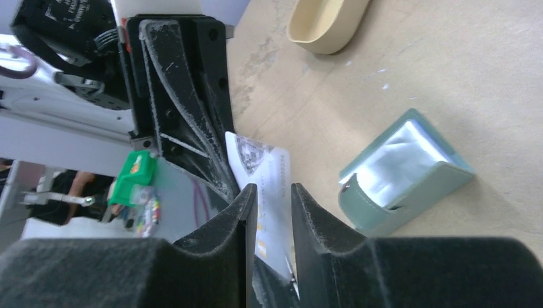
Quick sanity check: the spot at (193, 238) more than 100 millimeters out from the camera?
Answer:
No
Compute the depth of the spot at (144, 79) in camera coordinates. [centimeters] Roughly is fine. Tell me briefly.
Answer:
Along the camera's viewing axis, the spot at (144, 79) is 19 centimeters out.
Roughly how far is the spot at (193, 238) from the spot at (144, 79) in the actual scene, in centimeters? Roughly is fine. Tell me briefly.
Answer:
Straight-line distance, the spot at (193, 238) to the spot at (144, 79): 15 centimeters.
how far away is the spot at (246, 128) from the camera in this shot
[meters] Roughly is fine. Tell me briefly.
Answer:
The camera sees the spot at (246, 128) at a depth of 0.52 meters.
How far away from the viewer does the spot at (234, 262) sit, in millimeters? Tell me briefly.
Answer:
The camera sees the spot at (234, 262) at a depth of 71 millimeters.
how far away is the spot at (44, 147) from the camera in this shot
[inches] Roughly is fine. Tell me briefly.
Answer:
The spot at (44, 147) has a depth from the camera of 32 inches.
